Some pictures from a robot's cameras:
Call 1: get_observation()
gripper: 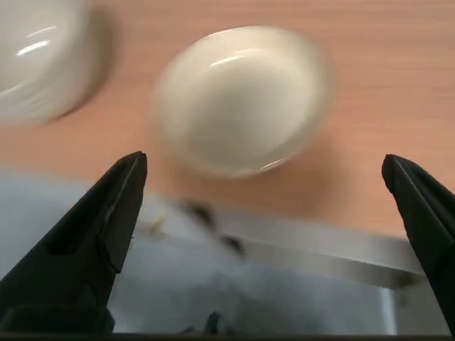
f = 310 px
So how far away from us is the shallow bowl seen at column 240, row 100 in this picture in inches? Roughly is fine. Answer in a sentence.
The camera is 11 in from the shallow bowl seen at column 240, row 100.
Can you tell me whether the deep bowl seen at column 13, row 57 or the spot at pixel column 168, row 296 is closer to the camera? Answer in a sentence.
The deep bowl seen at column 13, row 57 is closer.
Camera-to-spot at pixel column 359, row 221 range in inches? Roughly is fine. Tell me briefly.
Roughly 9 in from the viewpoint.
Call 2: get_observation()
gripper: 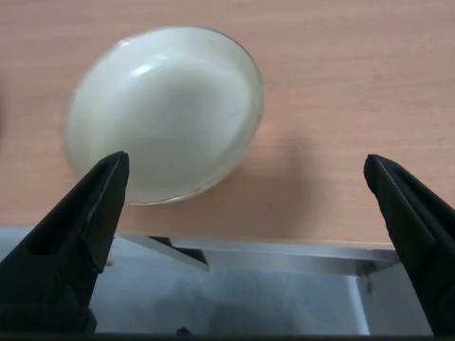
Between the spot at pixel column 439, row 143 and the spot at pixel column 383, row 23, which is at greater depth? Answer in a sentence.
The spot at pixel column 383, row 23 is the more distant one.
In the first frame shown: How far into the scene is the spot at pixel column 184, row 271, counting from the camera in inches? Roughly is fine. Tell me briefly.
Roughly 41 in.
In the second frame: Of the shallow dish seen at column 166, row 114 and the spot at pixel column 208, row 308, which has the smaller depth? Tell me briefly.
Should be the shallow dish seen at column 166, row 114.
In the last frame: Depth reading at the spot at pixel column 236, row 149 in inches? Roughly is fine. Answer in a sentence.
I'd say 8 in.
